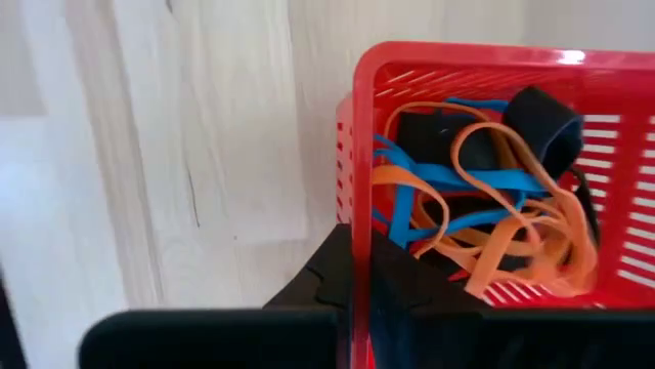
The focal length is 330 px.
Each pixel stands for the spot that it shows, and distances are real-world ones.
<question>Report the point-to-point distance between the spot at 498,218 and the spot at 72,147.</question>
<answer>roughly 225 millimeters</answer>
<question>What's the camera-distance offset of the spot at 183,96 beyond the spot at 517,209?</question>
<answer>roughly 63 millimeters</answer>
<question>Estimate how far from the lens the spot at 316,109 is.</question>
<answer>roughly 198 millimeters</answer>
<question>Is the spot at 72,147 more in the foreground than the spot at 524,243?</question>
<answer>no</answer>
